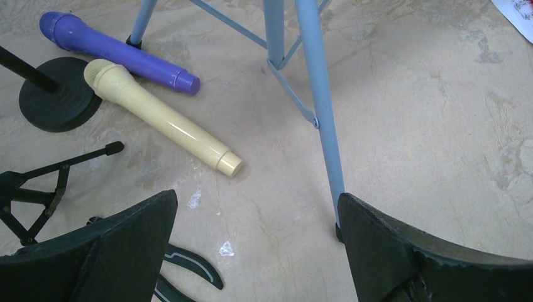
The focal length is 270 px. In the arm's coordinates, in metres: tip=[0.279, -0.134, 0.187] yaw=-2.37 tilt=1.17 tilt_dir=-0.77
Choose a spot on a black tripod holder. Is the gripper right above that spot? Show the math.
Black tripod holder: pixel (14, 179)
Spot straight below the gripper: (274, 222)
Error right in the picture ≈ -0.247 m
Error up in the picture ≈ 0.033 m
Picture right, in the arm's axes = (cos(yaw), sin(yaw)) = (cos(-2.37), sin(-2.37)) = (-0.717, -0.697)
Picture up, in the arm's axes = (-sin(yaw), cos(yaw)) = (0.697, -0.717)
Move = error right × picture right + error up × picture up = -0.247 × (-0.717, -0.697) + 0.033 × (0.697, -0.717) = (0.200, 0.148) m
Target = tip + move = (0.279, -0.134) + (0.200, 0.148) = (0.479, 0.014) m
Distance to move = √(0.200² + 0.148²) = 0.249 m
Lined up (within 0.02 m)? 0.249 ≥ 0.02, so no
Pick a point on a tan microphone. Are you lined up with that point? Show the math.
Tan microphone: pixel (114, 84)
Spot straight below the gripper: (274, 222)
Error right in the picture ≈ -0.195 m
Error up in the picture ≈ 0.162 m
Picture right, in the arm's axes = (cos(yaw), sin(yaw)) = (cos(-2.37), sin(-2.37)) = (-0.717, -0.697)
Picture up, in the arm's axes = (-sin(yaw), cos(yaw)) = (0.697, -0.717)
Move = error right × picture right + error up × picture up = -0.195 × (-0.717, -0.697) + 0.162 × (0.697, -0.717) = (0.253, 0.020) m
Target = tip + move = (0.279, -0.134) + (0.253, 0.020) = (0.532, -0.114) m
Distance to move = √(0.253² + 0.020²) = 0.254 m
Lined up (within 0.02 m)? 0.254 ≥ 0.02, so no
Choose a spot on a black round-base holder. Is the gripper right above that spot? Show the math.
Black round-base holder: pixel (56, 111)
Spot straight below the gripper: (274, 222)
Error right in the picture ≈ -0.286 m
Error up in the picture ≈ 0.140 m
Picture right, in the arm's axes = (cos(yaw), sin(yaw)) = (cos(-2.37), sin(-2.37)) = (-0.717, -0.697)
Picture up, in the arm's axes = (-sin(yaw), cos(yaw)) = (0.697, -0.717)
Move = error right × picture right + error up × picture up = -0.286 × (-0.717, -0.697) + 0.140 × (0.697, -0.717) = (0.303, 0.099) m
Target = tip + move = (0.279, -0.134) + (0.303, 0.099) = (0.582, -0.035) m
Distance to move = √(0.303² + 0.099²) = 0.319 m
Lined up (within 0.02 m)? 0.319 ≥ 0.02, so no
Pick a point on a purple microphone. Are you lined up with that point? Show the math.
Purple microphone: pixel (63, 27)
Spot straight below the gripper: (274, 222)
Error right in the picture ≈ -0.276 m
Error up in the picture ≈ 0.247 m
Picture right, in the arm's axes = (cos(yaw), sin(yaw)) = (cos(-2.37), sin(-2.37)) = (-0.717, -0.697)
Picture up, in the arm's axes = (-sin(yaw), cos(yaw)) = (0.697, -0.717)
Move = error right × picture right + error up × picture up = -0.276 × (-0.717, -0.697) + 0.247 × (0.697, -0.717) = (0.370, 0.015) m
Target = tip + move = (0.279, -0.134) + (0.370, 0.015) = (0.649, -0.119) m
Distance to move = √(0.370² + 0.015²) = 0.370 m
Lined up (within 0.02 m)? 0.370 ≥ 0.02, so no
